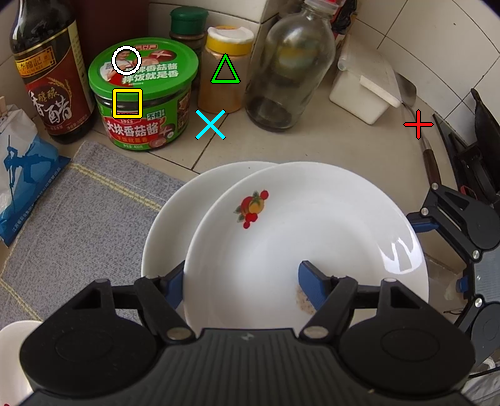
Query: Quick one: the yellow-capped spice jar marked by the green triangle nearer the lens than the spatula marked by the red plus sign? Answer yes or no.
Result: Yes.
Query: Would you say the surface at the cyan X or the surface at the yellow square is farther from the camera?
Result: surface at the cyan X
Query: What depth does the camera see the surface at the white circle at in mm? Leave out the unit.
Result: 158
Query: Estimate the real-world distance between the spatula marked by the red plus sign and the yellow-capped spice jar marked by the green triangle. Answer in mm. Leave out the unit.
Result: 419
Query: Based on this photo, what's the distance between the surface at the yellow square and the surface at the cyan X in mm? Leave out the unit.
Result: 109
